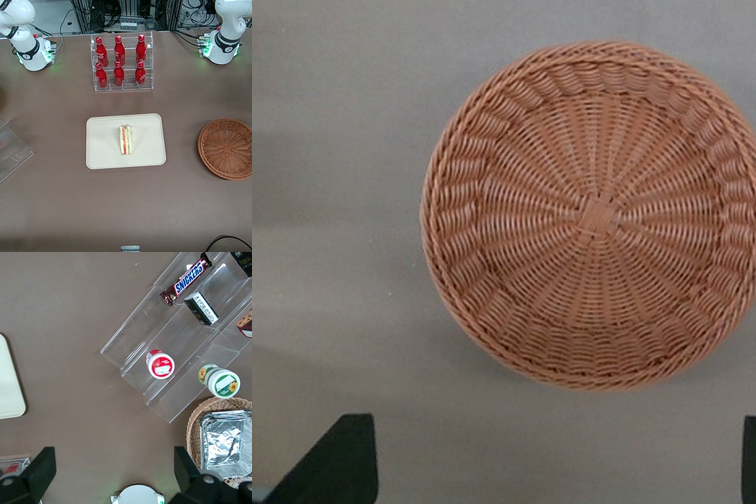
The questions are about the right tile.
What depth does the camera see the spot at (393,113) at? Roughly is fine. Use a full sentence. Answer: The distance from the camera to the spot at (393,113) is 58cm.
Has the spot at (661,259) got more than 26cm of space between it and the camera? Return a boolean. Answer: true
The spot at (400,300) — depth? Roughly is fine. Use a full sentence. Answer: The spot at (400,300) appears at a camera distance of 61cm.
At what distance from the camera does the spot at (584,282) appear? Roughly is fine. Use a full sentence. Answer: Looking through the camera, the spot at (584,282) is about 57cm away.
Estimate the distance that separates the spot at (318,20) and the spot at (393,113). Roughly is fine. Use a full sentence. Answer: The spot at (393,113) lies at a distance from the spot at (318,20) of about 10cm.
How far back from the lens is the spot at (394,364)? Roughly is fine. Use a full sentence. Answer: The distance from the camera to the spot at (394,364) is 63cm.
